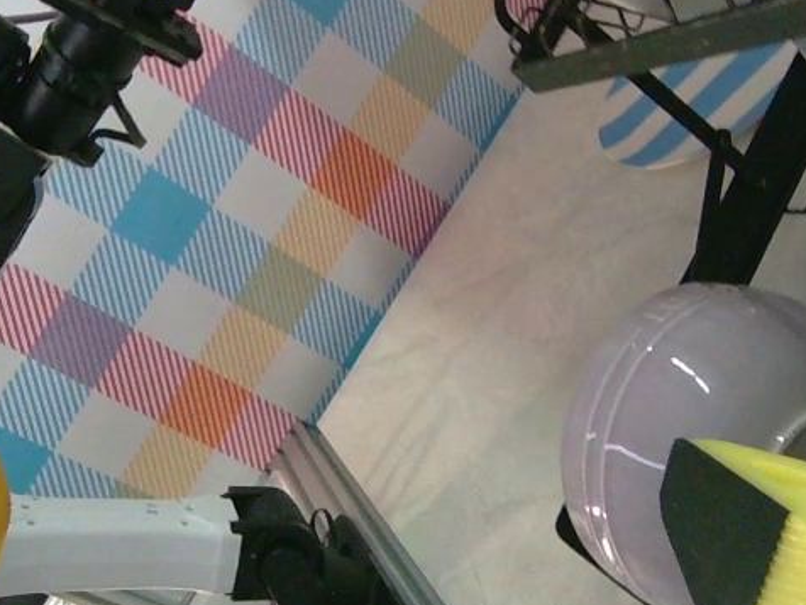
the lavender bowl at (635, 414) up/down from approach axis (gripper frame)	11.6 cm down.
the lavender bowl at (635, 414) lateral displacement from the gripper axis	12.5 cm right.
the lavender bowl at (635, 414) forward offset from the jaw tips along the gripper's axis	14.2 cm.
